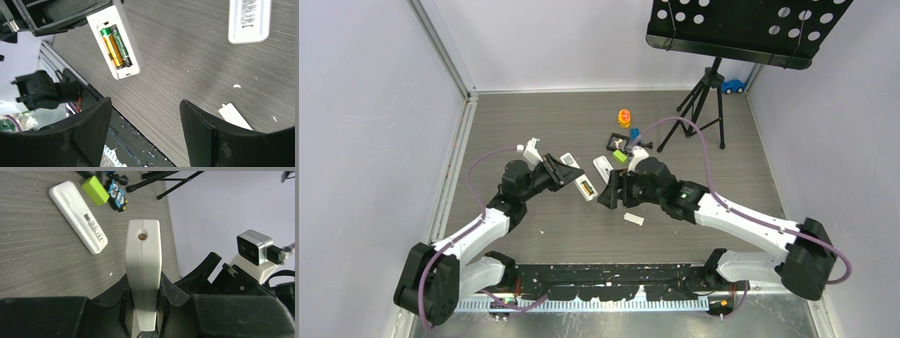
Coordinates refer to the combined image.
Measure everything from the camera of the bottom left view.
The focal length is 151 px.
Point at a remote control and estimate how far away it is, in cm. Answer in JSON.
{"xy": [143, 251], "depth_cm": 8.1}
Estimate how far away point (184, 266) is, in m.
0.816
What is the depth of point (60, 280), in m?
0.238
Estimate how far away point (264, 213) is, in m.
0.625
